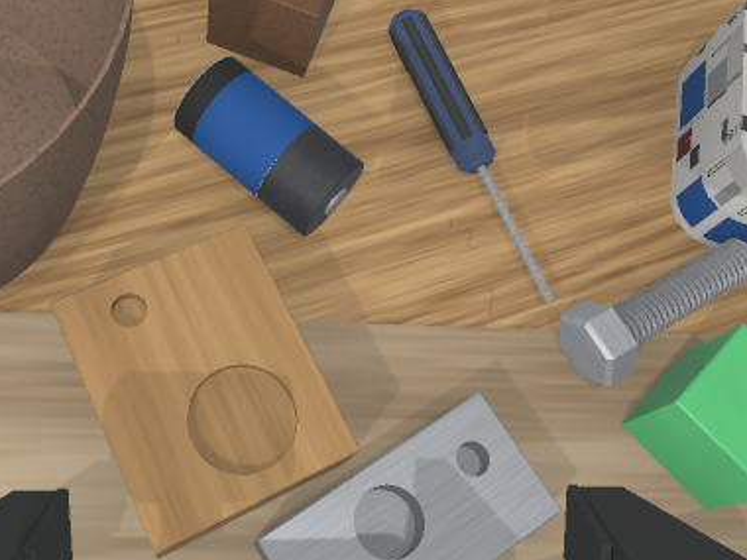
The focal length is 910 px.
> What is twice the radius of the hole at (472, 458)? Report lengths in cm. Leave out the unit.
1.1
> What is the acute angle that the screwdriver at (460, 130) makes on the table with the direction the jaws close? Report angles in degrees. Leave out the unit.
68
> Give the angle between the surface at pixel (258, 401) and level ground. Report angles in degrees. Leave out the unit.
0
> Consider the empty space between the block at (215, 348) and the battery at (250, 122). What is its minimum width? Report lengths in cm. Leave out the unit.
1.6
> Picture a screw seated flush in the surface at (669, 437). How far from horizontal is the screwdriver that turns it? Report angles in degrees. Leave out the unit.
0
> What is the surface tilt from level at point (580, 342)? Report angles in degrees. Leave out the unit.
89
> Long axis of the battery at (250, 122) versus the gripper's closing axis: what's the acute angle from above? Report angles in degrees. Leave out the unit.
41
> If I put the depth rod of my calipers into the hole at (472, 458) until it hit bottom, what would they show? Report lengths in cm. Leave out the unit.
1.0
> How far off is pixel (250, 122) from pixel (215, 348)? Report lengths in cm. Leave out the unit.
7.8
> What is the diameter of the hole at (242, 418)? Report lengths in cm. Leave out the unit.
3.3
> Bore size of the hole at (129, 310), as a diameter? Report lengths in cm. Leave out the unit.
1.1
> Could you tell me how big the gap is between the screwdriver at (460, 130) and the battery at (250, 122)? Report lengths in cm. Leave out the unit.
3.8
